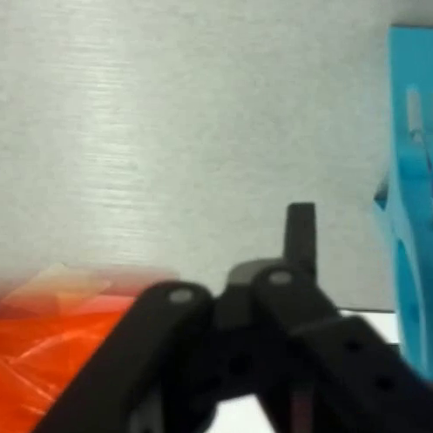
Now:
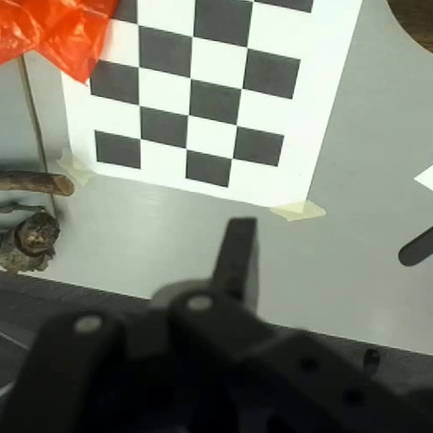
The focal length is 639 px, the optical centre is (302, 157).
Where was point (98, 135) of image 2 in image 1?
out of view
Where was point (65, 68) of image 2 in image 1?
out of view
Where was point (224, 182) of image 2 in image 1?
out of view
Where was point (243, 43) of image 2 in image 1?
out of view
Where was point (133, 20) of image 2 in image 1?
hidden
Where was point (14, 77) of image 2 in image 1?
out of view
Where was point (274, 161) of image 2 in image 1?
out of view
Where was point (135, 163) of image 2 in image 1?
out of view
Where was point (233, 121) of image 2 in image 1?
out of view
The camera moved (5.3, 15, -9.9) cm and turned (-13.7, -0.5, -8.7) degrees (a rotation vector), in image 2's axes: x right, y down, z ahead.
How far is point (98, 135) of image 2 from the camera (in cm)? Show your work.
Match in image 1: out of view, so can't triangulate
Estimated depth ≈ 55.9 cm
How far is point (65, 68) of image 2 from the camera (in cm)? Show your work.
Match in image 1: out of view, so can't triangulate
Estimated depth ≈ 48.2 cm
